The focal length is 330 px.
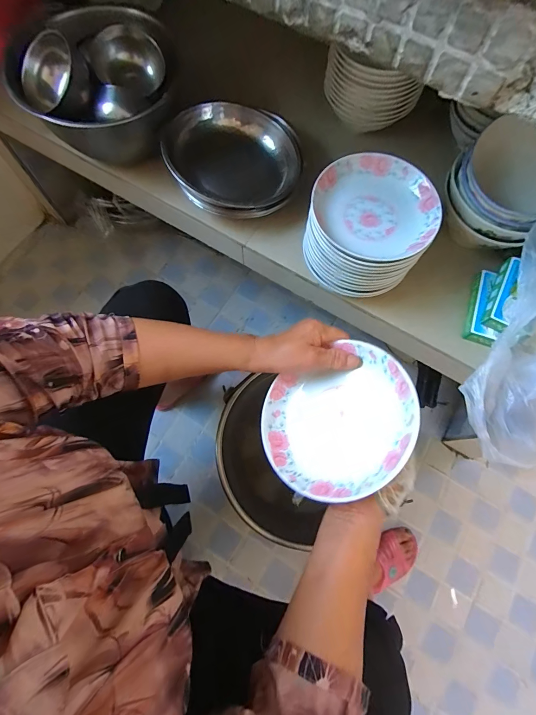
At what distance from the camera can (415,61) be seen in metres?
0.252

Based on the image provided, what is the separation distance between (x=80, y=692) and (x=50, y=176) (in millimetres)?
1181

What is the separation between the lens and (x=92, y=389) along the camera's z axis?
37.9 centimetres

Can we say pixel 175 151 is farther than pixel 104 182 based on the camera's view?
No

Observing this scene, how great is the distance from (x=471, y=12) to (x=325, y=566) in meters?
0.458

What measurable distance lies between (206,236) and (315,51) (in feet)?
1.200

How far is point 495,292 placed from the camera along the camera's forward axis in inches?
20.00

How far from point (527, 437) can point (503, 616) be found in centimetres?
58.1

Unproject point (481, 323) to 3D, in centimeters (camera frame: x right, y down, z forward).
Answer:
(32.9, -5.2, 50.9)

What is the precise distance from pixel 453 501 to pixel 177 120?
1.001m

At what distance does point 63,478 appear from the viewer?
27.7cm

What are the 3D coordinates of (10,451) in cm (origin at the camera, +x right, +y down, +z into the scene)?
(-19.1, 7.0, 24.5)

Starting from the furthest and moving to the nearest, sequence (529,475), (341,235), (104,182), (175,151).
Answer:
(529,475) > (104,182) > (175,151) > (341,235)

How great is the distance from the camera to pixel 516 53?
21.9 centimetres

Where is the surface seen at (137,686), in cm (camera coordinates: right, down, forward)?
(-9.1, 22.9, 23.1)

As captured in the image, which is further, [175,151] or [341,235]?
[175,151]

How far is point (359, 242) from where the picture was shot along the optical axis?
1.511 ft

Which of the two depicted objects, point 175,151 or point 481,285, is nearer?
point 481,285

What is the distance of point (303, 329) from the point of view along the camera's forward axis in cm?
38.0

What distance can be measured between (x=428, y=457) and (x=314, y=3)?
87.5 cm

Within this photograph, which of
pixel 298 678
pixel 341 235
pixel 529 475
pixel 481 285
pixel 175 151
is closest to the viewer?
pixel 298 678

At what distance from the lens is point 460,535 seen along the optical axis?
0.791 m

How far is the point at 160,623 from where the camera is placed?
273 mm
